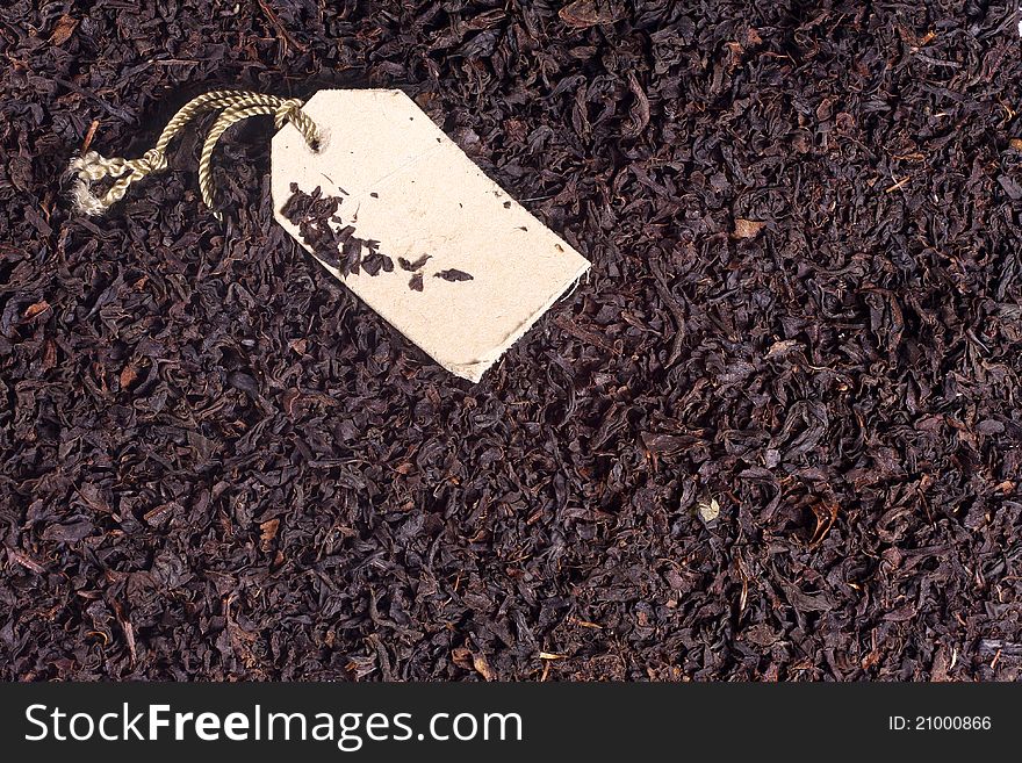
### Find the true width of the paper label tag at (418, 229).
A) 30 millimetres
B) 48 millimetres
A

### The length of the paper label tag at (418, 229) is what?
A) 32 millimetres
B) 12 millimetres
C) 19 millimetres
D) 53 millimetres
D

